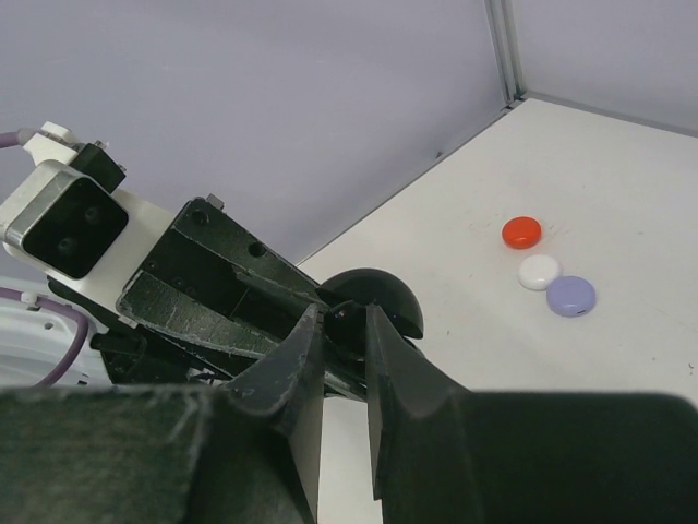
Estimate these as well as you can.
> How far away from the viewer does pixel column 226, row 320 sit?
A: 1.7 in B: 7.6 in C: 3.6 in
B
> Pixel column 526, row 119 and pixel column 359, row 318: which one is nearer to the camera?
A: pixel column 526, row 119 B: pixel column 359, row 318
B
> In this picture, how far from the camera is pixel column 536, row 159?
A: 26.0 in B: 12.4 in C: 17.9 in D: 8.5 in
A
